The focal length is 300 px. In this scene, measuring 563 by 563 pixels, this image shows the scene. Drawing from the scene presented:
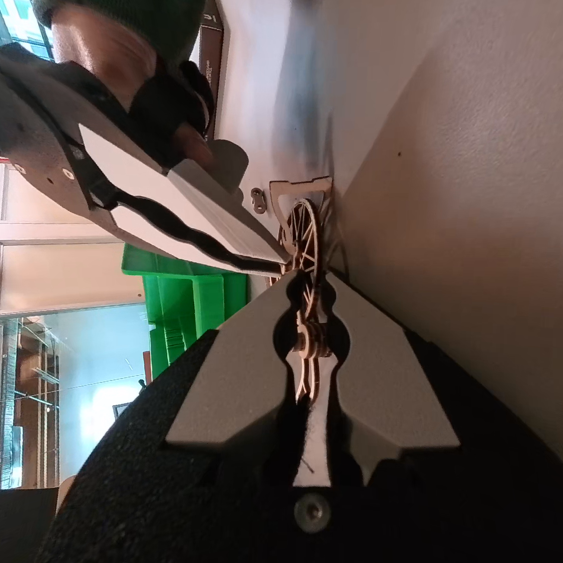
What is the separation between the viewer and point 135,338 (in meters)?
3.89

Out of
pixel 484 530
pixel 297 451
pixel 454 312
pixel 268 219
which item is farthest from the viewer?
pixel 268 219

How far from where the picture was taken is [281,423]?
69 millimetres

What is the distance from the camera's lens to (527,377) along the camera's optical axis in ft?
0.22

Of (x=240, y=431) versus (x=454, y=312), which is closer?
(x=240, y=431)

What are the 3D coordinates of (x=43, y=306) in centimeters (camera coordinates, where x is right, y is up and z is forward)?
(-274.6, -31.5, 377.8)

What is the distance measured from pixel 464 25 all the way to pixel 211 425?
119 mm

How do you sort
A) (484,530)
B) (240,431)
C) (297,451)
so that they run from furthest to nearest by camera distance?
1. (297,451)
2. (240,431)
3. (484,530)

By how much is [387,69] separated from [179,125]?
0.10m

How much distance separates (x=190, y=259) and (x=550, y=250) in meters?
0.16

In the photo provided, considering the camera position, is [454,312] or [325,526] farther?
[454,312]

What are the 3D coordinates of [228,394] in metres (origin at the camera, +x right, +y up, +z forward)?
(-0.013, -0.028, 0.074)

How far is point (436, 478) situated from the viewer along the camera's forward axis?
5.3 cm

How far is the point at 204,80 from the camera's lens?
204mm

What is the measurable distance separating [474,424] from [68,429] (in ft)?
13.79

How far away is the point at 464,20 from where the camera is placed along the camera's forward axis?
8.0 cm

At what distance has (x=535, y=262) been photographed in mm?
65

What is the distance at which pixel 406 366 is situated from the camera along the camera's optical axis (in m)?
0.08

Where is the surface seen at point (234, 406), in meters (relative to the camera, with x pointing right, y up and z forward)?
(-0.011, -0.030, 0.071)

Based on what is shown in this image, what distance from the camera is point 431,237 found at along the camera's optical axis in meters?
0.09

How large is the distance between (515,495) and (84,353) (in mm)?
4355

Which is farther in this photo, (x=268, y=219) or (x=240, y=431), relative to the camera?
(x=268, y=219)
